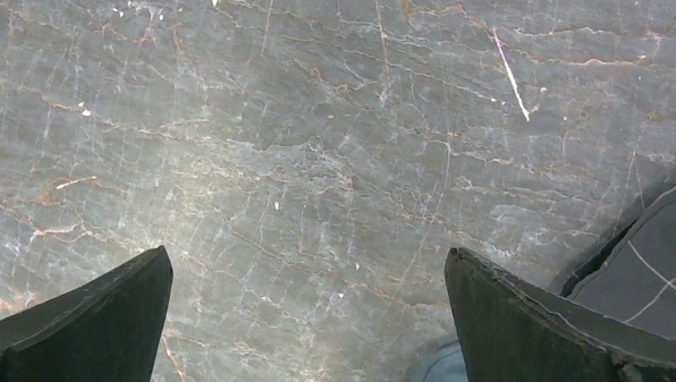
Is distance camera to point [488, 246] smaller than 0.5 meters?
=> Yes
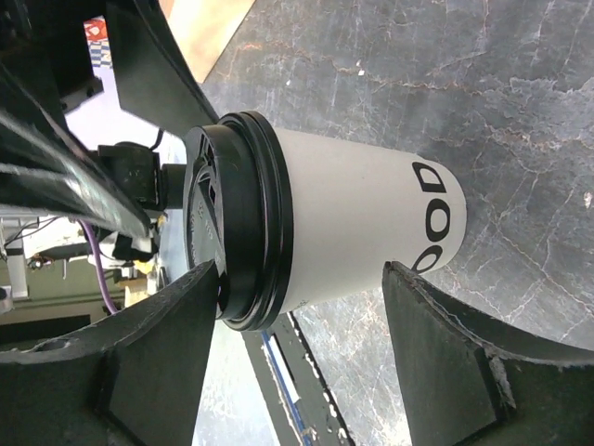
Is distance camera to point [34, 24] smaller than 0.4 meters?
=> Yes
